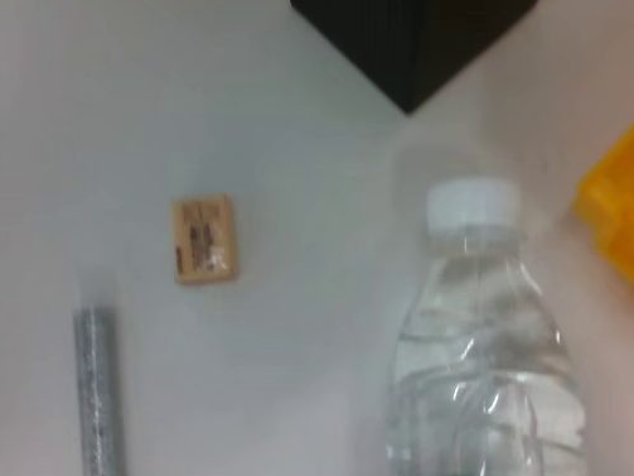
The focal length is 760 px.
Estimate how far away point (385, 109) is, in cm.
30.1
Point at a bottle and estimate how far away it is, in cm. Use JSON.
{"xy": [488, 351], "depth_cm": 22.3}
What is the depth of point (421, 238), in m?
0.285
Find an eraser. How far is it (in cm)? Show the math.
Position in the image: (206, 238)
Edges: (201, 197), (207, 283)
Span in pixels = sqrt((207 - 201)^2 + (283 - 197)^2) = 86 px
True span: about 3.2 cm
Depth = focal length * true span / span in pixels = 760 * 3.2 / 86 = 28.3 cm
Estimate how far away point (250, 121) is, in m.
0.305
